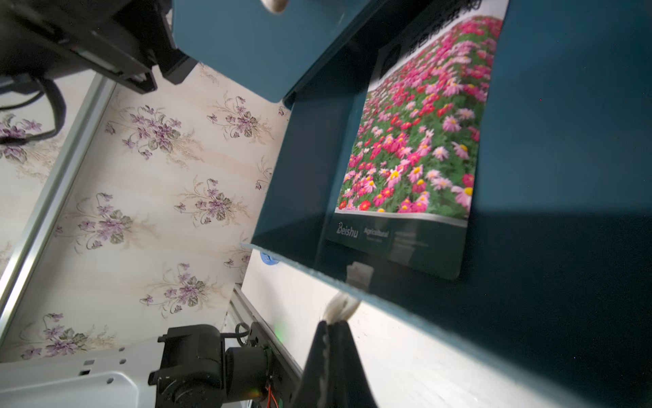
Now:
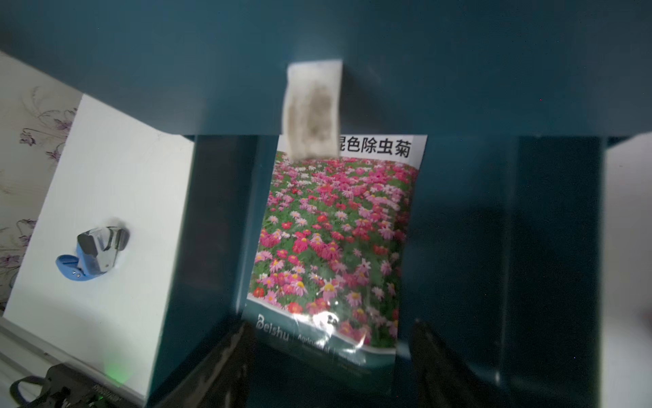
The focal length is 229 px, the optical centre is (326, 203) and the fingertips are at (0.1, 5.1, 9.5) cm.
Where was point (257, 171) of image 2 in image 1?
[353, 117]
